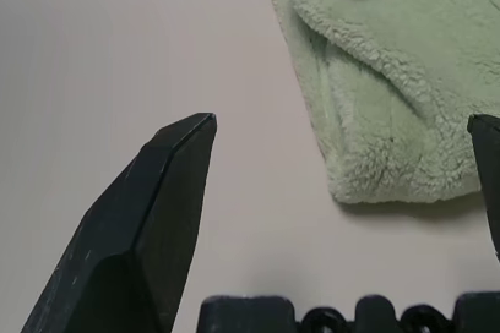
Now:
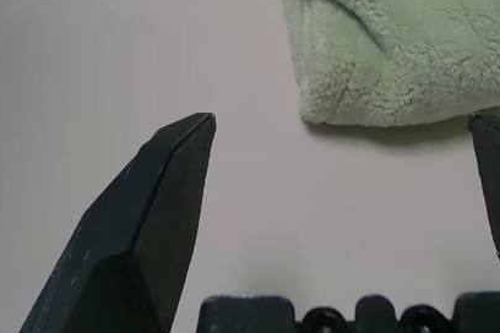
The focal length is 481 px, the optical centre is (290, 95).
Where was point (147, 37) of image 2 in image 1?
[136, 92]
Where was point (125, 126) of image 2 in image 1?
hidden
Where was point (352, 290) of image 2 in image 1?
out of view
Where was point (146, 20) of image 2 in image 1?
[133, 73]
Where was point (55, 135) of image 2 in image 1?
[47, 220]
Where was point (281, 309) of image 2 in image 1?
on the gripper
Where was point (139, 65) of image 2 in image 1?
[131, 126]
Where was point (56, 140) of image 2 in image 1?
[49, 225]
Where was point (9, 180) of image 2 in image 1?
out of view
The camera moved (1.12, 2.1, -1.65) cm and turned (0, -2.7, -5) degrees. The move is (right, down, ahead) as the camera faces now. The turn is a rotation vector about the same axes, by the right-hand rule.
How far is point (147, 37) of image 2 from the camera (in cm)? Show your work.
In image 1: (136, 92)
Lens distortion: small
Without the rotation = (136, 92) rotated by (0, 2.7, 5) degrees = (161, 80)
Parallax in y = 80 - 37 = 43 px
Pixels from centre = 80 - 95 = -15 px
Depth = (focal length * move down - pixels from centre * move ahead) / parallax = (481 * 2.1 - (-15) * (-1.65)) / 43 = (1010.1 - 24.75) / 43 = 985.35 / 43 = 22.9 cm
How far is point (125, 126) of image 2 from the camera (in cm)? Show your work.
In image 1: hidden, so can't triangulate
Depth by eye: about 19.5 cm
